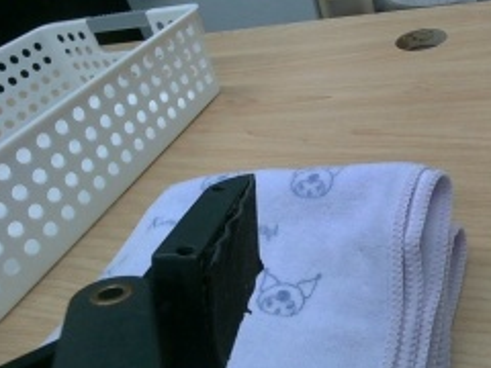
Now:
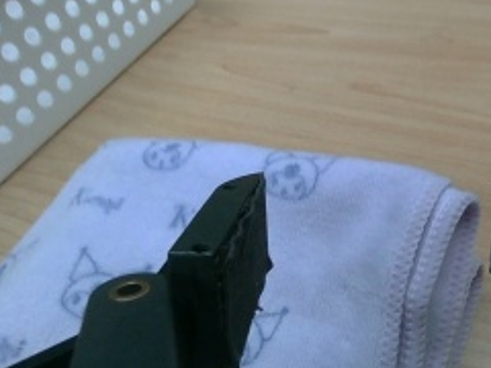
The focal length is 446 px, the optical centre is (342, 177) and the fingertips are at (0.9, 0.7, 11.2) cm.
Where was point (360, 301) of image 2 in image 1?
[373, 256]
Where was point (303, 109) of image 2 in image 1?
[316, 153]
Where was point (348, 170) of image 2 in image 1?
[354, 171]
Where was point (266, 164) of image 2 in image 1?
[294, 177]
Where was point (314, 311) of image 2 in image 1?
[341, 271]
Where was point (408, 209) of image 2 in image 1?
[398, 187]
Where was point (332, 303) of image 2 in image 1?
[354, 263]
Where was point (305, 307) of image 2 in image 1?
[335, 270]
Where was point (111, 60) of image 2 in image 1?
[160, 137]
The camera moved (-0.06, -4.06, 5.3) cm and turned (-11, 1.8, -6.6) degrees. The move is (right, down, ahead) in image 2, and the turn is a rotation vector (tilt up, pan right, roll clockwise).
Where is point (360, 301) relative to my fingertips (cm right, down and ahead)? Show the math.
In image 1: (373, 256)
Lens distortion: small
With the camera's turn undone = (373, 256) rotated by (11, -1.8, 6.6) degrees = (354, 172)
Parallax in y = 172 - 301 = -129 px
Pixels from centre = 172 - 177 = -5 px
Depth = (focal length · move down - pixels from centre · move ahead) / parallax = (446 · (-4.06) - (-5) · 5.3) / (-129) = (-1810.76 - (-26.5)) / (-129) = -1784.26 / (-129) = 13.8 cm
Right of the camera = (x - centre x) · depth / focal length = (360 - 342) · 13.8 / 446 = 0.6 cm
Down from the camera = (y - centre y) · depth / focal length = (301 - 177) · 13.8 / 446 = 3.8 cm
From the fingertips = (right, down, depth) - fingertips = (0.6, 3.8, 13.8) - (0.9, 0.7, 11.2) = (-0.3, 3.1, 2.6) cm
Between the fingers? no
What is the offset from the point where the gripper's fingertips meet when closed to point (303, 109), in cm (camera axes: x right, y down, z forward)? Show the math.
In image 1: (316, 153)
Lens distortion: small
With the camera's turn undone = (316, 153) rotated by (11, -1.8, 6.6) degrees = (309, 61)
Parallax in y = 61 - 109 = -48 px
Pixels from centre = 61 - 177 = -116 px
Depth = (focal length · move down - pixels from centre · move ahead) / parallax = (446 · (-4.06) - (-116) · 5.3) / (-48) = (-1810.76 - (-614.8)) / (-48) = -1195.96 / (-48) = 24.9 cm
Right of the camera = (x - centre x) · depth / focal length = (303 - 342) · 24.9 / 446 = -2.2 cm
Down from the camera = (y - centre y) · depth / focal length = (109 - 177) · 24.9 / 446 = -3.8 cm
From the fingertips = (right, down, depth) - fingertips = (-2.2, -3.8, 24.9) - (0.9, 0.7, 11.2) = (-3.1, -4.5, 13.7) cm
Between the fingers? no
